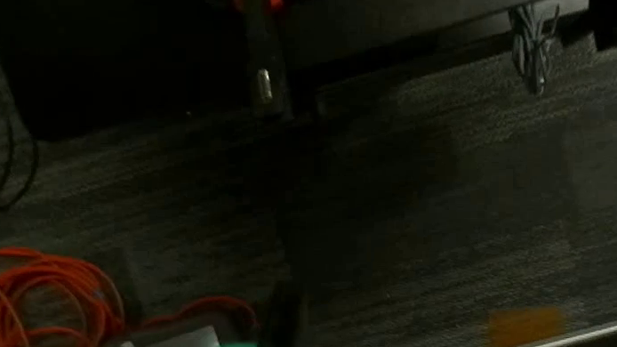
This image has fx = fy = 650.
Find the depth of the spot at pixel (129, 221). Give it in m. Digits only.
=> 1.253
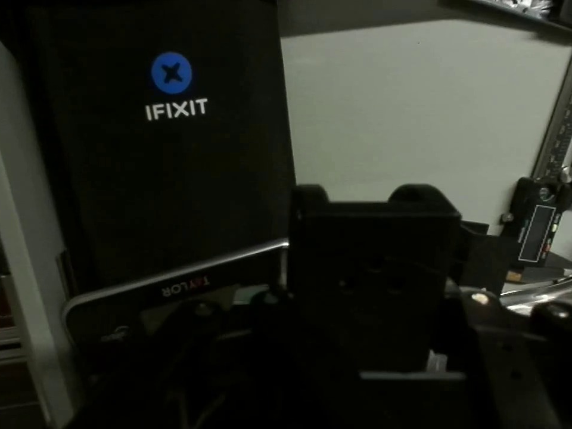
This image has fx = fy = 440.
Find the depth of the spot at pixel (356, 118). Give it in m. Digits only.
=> 0.288
